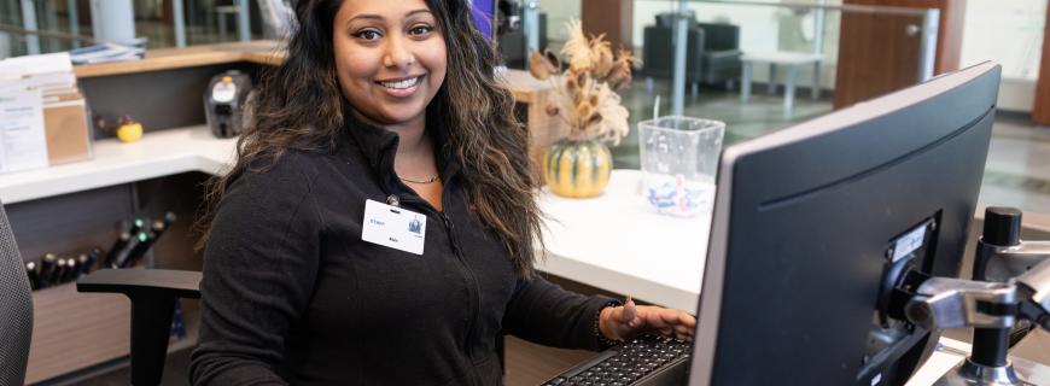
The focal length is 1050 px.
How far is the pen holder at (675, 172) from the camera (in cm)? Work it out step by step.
Edge pixels: (681, 116), (681, 216)
Physical size: about 23.0 cm
Size in the image = 216 - 116 = 100 px
Distance from the camera = focal length * physical size / size in the image = 1050 * 23.0 / 100 = 241.5 cm
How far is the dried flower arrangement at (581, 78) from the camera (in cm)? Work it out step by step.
Edge pixels: (579, 19), (579, 137)
Physical size: about 27.2 cm
Size in the image = 137 - 19 = 118 px
Distance from the camera = focal length * physical size / size in the image = 1050 * 27.2 / 118 = 242.0 cm
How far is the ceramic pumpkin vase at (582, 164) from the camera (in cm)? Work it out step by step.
Edge pixels: (542, 168), (613, 168)
Physical size: about 16.4 cm
Size in the image = 613 - 542 = 71 px
Distance from the camera = focal length * physical size / size in the image = 1050 * 16.4 / 71 = 242.5 cm
